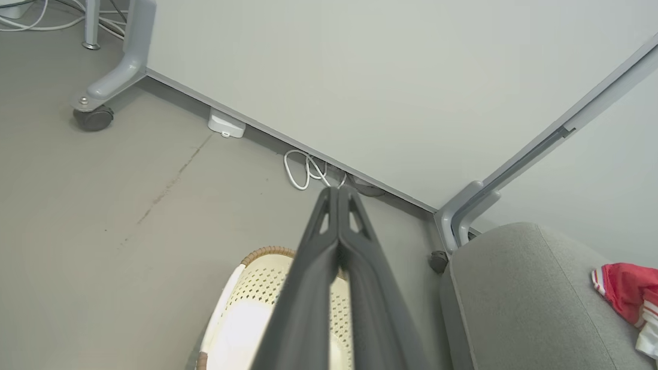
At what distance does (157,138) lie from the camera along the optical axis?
2.256ft

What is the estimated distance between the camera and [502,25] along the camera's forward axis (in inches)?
22.52

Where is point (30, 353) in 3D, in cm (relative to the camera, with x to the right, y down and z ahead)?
(-38.0, 21.5, 37.1)

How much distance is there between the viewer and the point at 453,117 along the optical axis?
722 millimetres

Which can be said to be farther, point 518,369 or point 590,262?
point 590,262

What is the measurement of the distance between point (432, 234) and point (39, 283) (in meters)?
0.948

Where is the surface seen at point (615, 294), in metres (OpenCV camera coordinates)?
(0.485, 0.187, 0.451)

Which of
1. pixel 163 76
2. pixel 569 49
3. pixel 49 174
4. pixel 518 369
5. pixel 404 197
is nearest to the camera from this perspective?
pixel 518 369

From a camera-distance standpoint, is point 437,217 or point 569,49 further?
point 437,217

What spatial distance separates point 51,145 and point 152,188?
19.5 centimetres

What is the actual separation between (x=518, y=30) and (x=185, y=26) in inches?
28.30

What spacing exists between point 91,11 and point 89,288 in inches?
27.53

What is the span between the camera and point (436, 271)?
0.864 metres

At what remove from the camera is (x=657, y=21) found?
52.4 centimetres

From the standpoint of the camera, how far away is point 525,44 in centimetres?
59.0

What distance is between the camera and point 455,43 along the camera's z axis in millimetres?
606

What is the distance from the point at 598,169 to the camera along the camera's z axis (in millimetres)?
776

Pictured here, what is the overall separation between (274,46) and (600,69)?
29.61 inches

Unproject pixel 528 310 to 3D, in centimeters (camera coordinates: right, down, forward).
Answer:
(35.4, 22.3, 49.3)

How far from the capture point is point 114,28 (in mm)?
861

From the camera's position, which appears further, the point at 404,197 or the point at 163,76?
the point at 404,197

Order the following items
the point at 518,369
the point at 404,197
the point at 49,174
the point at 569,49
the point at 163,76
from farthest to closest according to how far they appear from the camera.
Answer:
the point at 404,197 → the point at 163,76 → the point at 569,49 → the point at 49,174 → the point at 518,369

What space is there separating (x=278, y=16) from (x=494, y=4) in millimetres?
444
